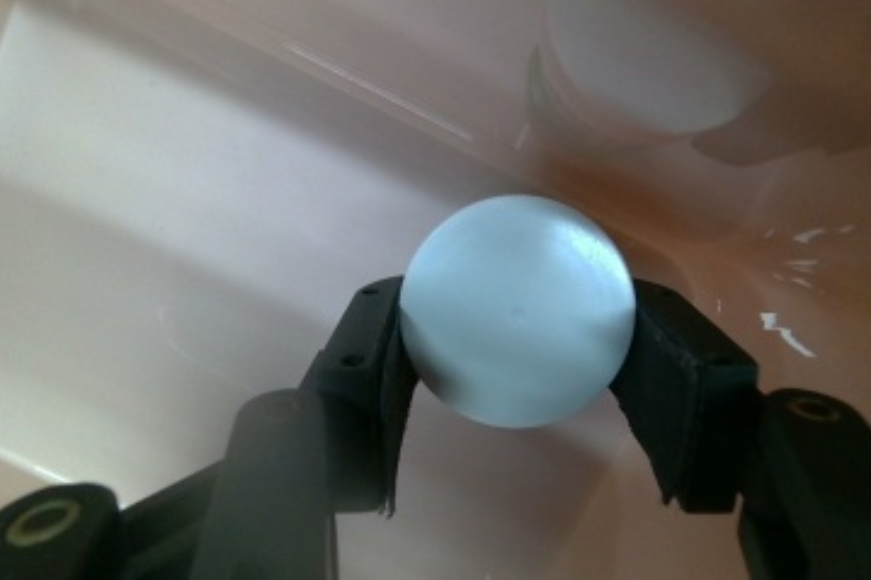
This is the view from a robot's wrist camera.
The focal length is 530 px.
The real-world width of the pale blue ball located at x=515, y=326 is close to 38 millimetres.
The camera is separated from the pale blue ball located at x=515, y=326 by 85 millimetres.
